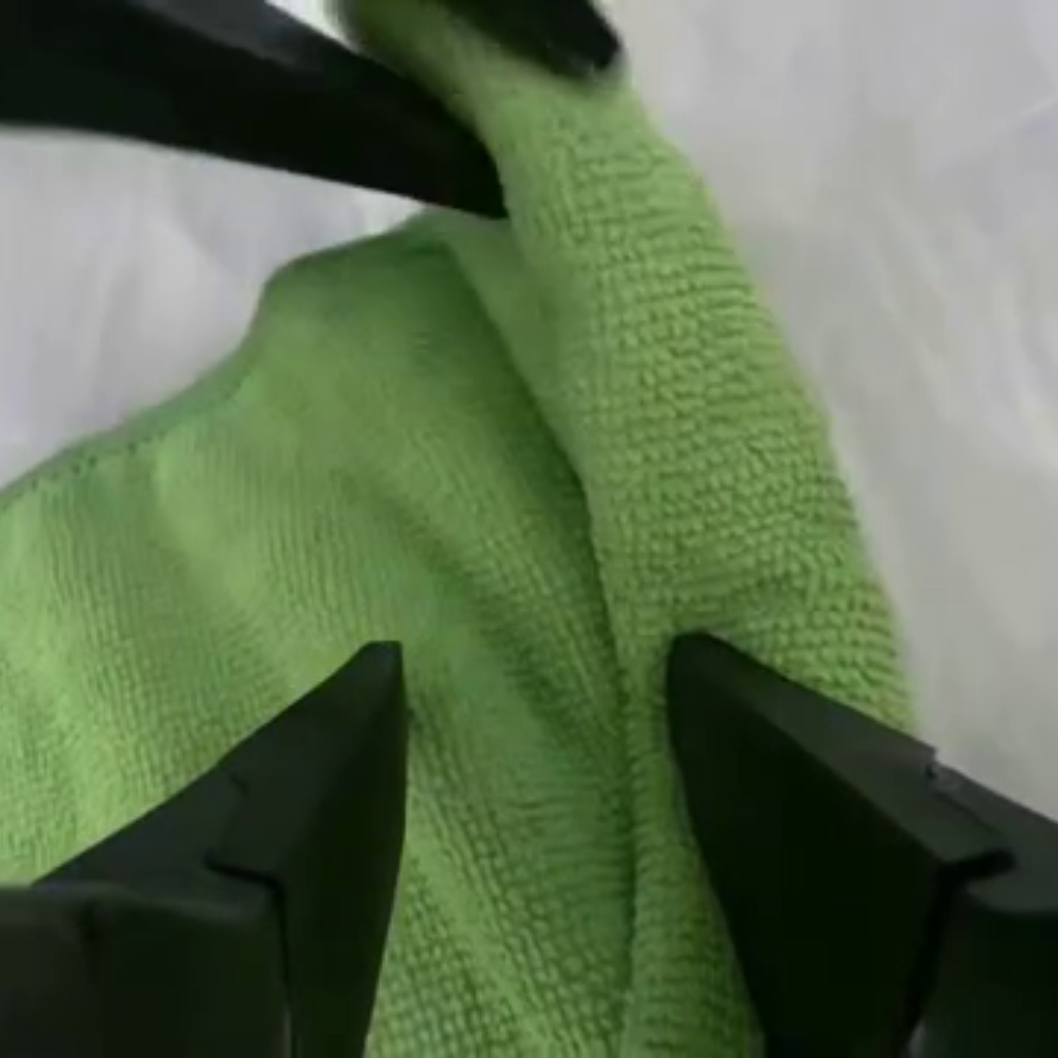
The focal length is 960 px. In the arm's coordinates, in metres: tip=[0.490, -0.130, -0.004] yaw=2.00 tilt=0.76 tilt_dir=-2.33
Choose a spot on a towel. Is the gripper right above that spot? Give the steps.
Towel: pixel (630, 677)
Where the gripper would land: (561, 713)
Gap right in the picture ≈ 0.010 m
Gap up in the picture ≈ 0.002 m
Picture right, in the arm's axes = (cos(yaw), sin(yaw)) = (cos(2.00), sin(2.00)) = (-0.416, 0.909)
Picture up, in the arm's axes = (-sin(yaw), cos(yaw)) = (-0.909, -0.416)
Move = gap right * picture right + gap up * picture up = 0.010 * (-0.416, 0.909) + 0.002 * (-0.909, -0.416) = (-0.006, 0.008) m
Target = tip + move = (0.490, -0.130) + (-0.006, 0.008) = (0.484, -0.122) m
Length of the move = sqrt((-0.006)^2 + 0.008^2) = 0.010 m
Lined up (within 0.02 m)? 0.010 < 0.02, so yes
